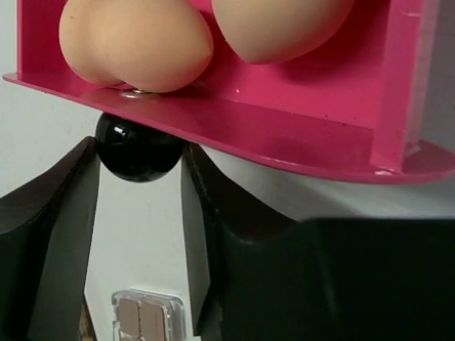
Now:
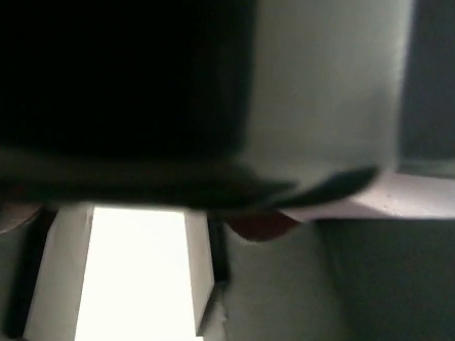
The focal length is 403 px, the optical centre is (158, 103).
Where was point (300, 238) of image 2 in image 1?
on the gripper
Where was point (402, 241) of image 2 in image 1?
on the gripper
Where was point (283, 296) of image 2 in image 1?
on the gripper
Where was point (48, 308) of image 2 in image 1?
on the gripper
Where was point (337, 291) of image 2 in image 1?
on the gripper
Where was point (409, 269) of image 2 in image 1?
on the gripper
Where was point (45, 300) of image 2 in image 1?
on the gripper
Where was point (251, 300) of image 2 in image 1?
on the gripper
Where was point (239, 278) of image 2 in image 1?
on the gripper
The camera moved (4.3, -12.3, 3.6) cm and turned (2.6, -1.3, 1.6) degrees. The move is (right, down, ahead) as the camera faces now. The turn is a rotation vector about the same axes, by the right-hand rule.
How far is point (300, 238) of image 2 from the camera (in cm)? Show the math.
Same point in image 1: it moves with the camera, so can't triangulate
Estimated depth ~ 4.0 cm
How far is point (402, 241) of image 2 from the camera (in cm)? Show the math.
Same point in image 1: it moves with the camera, so can't triangulate
Estimated depth ~ 3.3 cm
